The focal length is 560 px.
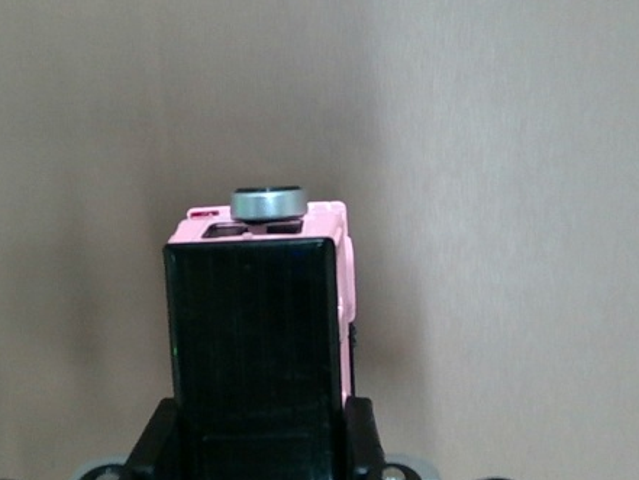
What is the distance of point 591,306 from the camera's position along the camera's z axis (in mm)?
182

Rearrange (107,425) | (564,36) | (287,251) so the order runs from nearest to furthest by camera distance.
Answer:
(287,251), (564,36), (107,425)

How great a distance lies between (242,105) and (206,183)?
0.092 feet

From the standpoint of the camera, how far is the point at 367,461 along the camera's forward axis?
12.7 cm

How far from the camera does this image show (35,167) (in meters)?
0.183

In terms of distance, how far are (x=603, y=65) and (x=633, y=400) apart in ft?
0.351

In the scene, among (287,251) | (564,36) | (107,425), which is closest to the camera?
(287,251)

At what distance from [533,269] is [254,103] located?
0.104 m

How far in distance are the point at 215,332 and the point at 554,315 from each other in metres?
0.112

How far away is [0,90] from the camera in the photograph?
0.180 m

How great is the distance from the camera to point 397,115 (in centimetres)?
17.7

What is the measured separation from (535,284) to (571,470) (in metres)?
0.063

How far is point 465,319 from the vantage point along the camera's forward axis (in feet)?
0.605

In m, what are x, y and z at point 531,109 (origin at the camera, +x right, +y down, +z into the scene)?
(0.066, -0.041, 0.175)

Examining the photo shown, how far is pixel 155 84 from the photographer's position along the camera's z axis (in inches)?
7.02

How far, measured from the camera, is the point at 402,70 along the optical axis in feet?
0.574

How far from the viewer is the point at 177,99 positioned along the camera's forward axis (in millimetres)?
179

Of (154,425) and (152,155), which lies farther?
(152,155)

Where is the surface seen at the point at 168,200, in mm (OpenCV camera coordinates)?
(-50, -13, 183)

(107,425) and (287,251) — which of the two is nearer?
(287,251)

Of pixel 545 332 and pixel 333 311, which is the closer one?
pixel 333 311

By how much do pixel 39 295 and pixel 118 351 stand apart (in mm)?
33

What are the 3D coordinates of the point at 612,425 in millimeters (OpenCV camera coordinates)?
(95, 60, 187)
